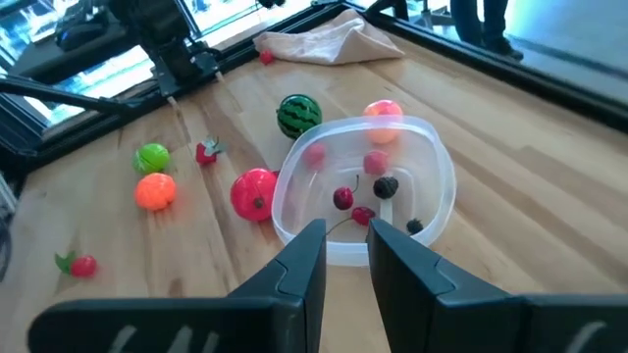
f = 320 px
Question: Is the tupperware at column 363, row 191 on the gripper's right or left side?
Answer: Confirmed: right.

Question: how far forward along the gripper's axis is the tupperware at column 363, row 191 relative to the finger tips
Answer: Approx. 9.5 in.

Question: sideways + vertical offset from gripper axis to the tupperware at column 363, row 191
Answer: The gripper should go 1.4 in to the right and 3.4 in down.

